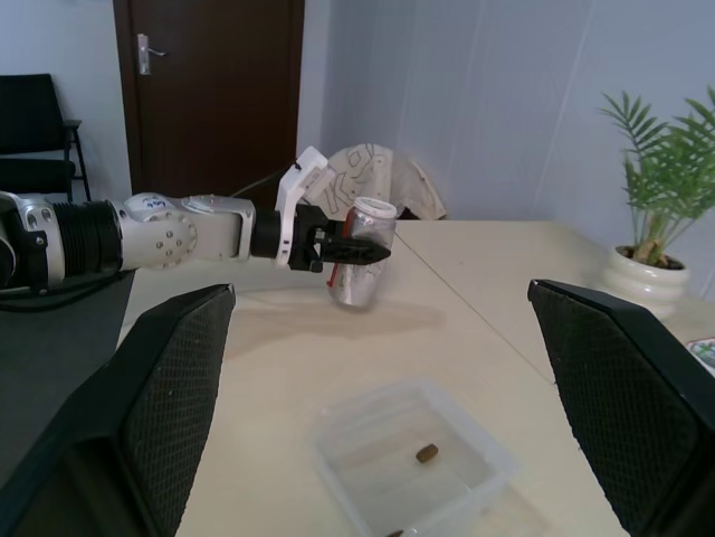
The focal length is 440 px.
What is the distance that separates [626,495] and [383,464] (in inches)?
10.59

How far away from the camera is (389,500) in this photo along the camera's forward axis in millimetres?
289

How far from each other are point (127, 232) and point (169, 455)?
1.042 ft

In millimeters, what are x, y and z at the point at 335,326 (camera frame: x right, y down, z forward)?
(-17, 64, 476)

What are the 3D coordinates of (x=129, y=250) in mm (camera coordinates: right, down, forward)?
(-175, -13, 346)

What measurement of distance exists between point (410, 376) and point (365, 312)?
11.4cm

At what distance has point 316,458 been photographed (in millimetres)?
316

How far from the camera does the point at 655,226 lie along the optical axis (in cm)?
56.5

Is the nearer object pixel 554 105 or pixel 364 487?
pixel 364 487

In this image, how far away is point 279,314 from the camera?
0.483 m

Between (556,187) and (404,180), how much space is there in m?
0.580

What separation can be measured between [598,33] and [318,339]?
790mm

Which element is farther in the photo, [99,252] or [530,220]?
[530,220]

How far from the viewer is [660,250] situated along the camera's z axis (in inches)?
22.27

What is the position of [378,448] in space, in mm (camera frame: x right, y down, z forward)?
(20, 136, 329)

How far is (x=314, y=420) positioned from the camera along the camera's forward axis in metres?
0.348

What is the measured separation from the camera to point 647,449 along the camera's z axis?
2.55 inches

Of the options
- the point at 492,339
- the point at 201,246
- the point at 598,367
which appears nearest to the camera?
the point at 598,367

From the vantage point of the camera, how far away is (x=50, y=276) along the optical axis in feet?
1.028

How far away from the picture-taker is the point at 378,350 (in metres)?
0.444

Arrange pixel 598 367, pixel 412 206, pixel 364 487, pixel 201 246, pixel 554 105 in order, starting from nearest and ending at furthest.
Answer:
pixel 598 367 < pixel 364 487 < pixel 201 246 < pixel 554 105 < pixel 412 206

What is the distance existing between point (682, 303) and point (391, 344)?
471 mm
